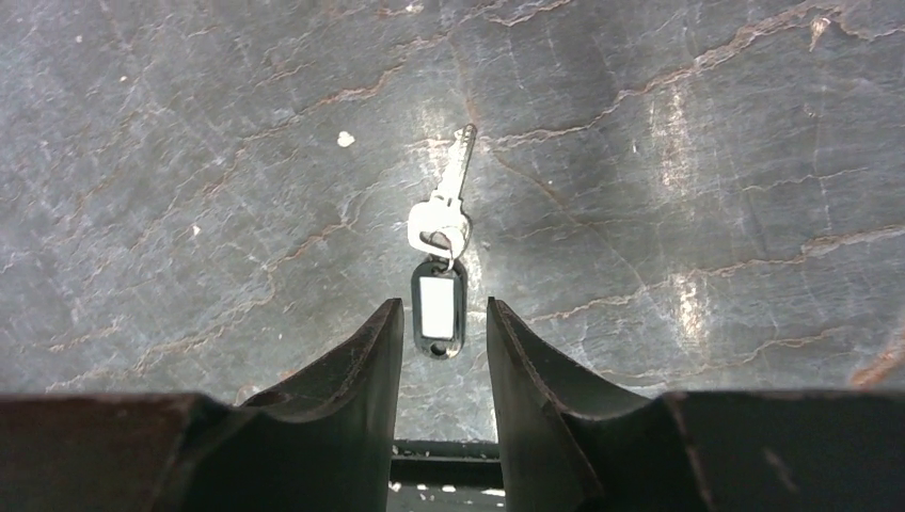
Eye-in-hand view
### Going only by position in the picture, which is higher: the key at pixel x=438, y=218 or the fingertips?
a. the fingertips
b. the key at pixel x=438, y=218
b.

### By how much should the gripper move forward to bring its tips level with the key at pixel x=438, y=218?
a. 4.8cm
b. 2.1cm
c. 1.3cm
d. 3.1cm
a.

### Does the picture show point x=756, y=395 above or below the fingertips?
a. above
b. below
b.

